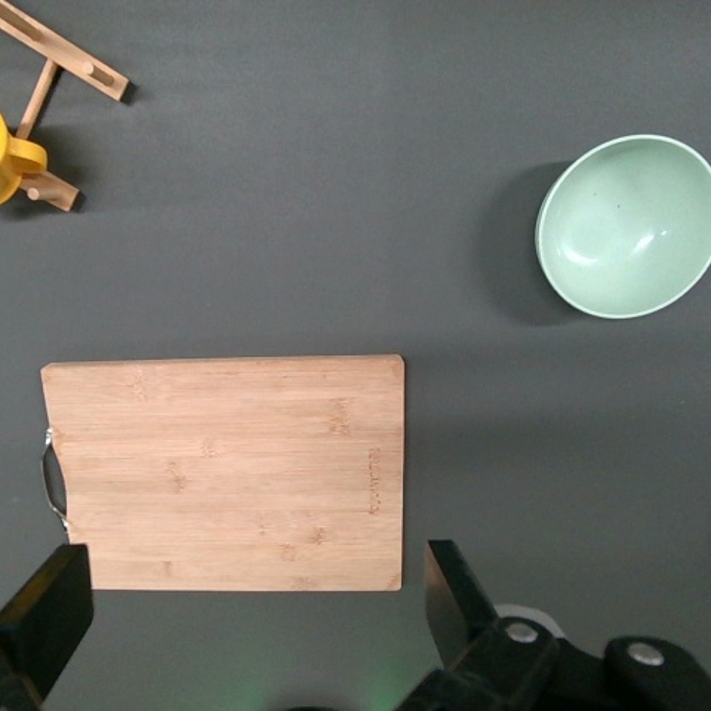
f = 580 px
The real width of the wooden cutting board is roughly 0.325 meters.
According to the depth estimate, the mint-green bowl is 0.472 meters from the camera.
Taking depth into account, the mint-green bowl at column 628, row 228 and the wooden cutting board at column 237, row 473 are 0.401 meters apart.
